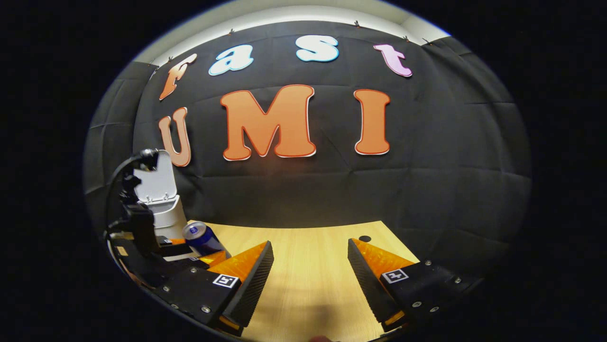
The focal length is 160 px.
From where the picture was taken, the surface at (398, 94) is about 453 mm away.
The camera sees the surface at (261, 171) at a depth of 564 mm.
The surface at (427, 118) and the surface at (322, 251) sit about 782 mm from each other.
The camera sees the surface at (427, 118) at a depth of 472 mm.
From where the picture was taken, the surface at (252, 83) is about 457 mm away.
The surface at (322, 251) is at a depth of 492 mm.
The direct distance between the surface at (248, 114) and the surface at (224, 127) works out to 118 mm.
